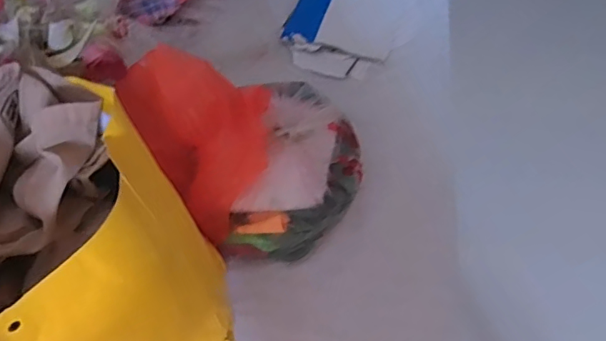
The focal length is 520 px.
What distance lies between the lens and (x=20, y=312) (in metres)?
0.358

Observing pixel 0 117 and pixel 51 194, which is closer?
pixel 51 194

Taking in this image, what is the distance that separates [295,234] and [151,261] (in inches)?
10.14

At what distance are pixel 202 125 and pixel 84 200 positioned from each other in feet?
0.552

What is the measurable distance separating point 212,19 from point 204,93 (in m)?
0.421

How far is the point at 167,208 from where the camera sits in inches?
19.36

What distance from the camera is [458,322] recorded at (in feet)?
4.219

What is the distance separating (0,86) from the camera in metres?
0.531

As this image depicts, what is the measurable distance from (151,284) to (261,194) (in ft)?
0.762

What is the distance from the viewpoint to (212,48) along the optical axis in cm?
97.1

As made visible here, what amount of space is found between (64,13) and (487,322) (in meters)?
1.131

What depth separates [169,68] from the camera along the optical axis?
650 mm

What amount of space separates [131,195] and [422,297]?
413mm

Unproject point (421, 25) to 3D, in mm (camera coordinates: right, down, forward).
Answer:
(223, -275, 997)

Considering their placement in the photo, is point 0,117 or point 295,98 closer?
point 0,117

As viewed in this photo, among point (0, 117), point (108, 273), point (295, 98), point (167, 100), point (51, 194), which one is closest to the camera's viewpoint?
point (108, 273)

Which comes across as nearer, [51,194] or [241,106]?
[51,194]

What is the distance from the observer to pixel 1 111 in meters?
0.545

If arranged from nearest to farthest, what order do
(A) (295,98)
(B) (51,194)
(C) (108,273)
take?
1. (C) (108,273)
2. (B) (51,194)
3. (A) (295,98)

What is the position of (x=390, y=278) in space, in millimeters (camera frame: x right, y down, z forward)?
(113, 140, 684)

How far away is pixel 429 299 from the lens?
68.0 cm

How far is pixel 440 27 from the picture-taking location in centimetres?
99.0

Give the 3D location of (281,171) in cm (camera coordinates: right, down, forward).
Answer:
(-2.8, 0.1, 66.3)
